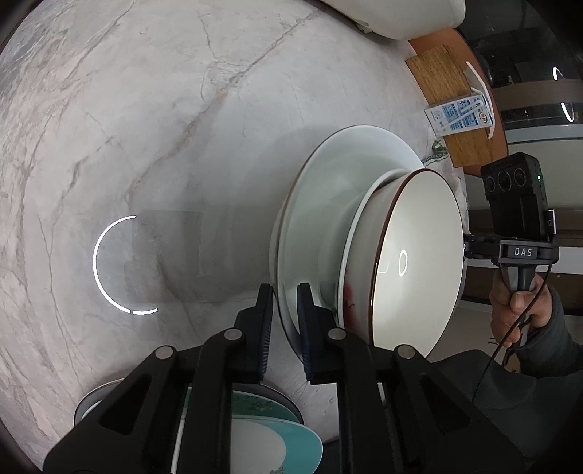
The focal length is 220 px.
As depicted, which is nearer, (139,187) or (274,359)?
(139,187)

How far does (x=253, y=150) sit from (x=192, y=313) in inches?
4.96

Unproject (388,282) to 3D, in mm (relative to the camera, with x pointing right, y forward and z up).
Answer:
(81, 164, -37)

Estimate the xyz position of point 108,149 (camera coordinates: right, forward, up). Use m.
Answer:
(-0.120, 0.104, 0.058)

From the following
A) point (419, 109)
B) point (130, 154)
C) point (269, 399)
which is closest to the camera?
point (130, 154)

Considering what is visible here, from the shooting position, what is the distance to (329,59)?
195 millimetres

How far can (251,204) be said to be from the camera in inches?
6.25

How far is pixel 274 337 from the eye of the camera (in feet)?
0.557

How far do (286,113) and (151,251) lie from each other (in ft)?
0.496

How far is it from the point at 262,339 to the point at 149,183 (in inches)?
4.63

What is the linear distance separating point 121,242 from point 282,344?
14.6 centimetres

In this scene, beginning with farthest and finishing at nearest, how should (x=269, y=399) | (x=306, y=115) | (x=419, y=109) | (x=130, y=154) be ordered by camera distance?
1. (x=419, y=109)
2. (x=306, y=115)
3. (x=269, y=399)
4. (x=130, y=154)

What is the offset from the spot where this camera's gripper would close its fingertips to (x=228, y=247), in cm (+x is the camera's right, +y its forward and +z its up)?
(-4.1, 2.1, 2.7)

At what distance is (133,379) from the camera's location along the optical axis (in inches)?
1.87

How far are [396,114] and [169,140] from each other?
0.291 m

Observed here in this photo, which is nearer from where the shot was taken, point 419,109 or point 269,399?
point 269,399

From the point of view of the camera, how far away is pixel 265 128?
0.530ft

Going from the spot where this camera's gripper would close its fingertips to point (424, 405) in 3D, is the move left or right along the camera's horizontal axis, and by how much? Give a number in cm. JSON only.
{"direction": "right", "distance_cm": 3.9}

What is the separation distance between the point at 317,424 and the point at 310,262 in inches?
8.94

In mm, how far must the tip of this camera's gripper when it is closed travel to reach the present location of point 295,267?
17

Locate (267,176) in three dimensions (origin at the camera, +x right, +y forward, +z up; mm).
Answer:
(-15, 164, 45)

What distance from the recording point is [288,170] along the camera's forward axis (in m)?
0.173

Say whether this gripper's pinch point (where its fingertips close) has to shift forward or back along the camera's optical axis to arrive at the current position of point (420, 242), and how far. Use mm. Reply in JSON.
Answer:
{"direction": "forward", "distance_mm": 26}

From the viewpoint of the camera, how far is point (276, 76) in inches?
6.46

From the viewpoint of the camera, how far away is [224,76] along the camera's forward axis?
0.465 ft

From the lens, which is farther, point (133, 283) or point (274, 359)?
point (274, 359)

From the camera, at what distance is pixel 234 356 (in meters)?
0.068
